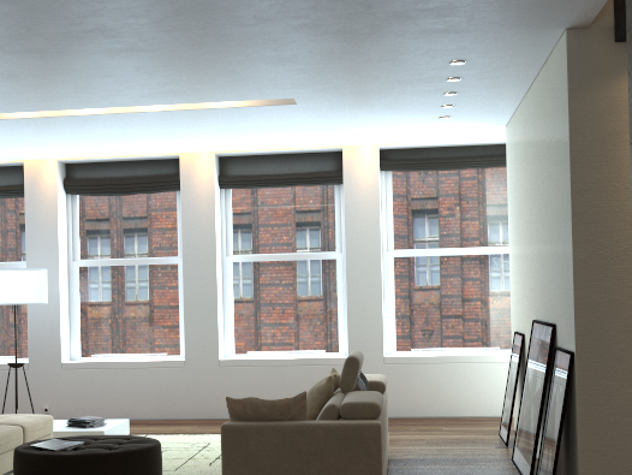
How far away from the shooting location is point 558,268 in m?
7.36

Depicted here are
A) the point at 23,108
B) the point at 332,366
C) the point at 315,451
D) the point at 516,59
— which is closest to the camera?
the point at 315,451

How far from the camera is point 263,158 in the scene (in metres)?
12.3

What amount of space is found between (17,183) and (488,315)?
18.6ft

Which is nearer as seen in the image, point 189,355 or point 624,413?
point 624,413

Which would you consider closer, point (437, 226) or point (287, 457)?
point (287, 457)

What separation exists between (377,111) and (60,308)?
4706 mm

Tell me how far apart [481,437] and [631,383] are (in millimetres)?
3604

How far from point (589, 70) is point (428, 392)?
565 cm

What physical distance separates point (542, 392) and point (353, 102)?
9.91 feet

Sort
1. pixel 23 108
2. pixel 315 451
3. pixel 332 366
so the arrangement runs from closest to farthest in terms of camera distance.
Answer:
pixel 315 451
pixel 23 108
pixel 332 366

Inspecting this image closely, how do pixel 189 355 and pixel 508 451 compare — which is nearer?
pixel 508 451

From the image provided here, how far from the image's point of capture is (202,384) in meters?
11.9

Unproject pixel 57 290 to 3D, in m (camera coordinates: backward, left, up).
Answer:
(-12.09, 2.98, -0.61)

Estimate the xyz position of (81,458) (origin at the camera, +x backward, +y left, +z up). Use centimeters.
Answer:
(-700, 157, -148)

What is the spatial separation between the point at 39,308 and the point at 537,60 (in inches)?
267

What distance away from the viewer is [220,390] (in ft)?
39.0

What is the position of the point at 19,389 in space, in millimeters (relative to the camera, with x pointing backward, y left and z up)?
(-12068, 3420, -1747)

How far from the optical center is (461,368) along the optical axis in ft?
38.3

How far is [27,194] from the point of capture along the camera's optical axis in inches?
479

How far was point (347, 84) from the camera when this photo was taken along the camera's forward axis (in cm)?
832

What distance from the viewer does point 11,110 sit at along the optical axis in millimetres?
8858

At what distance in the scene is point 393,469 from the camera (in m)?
8.32
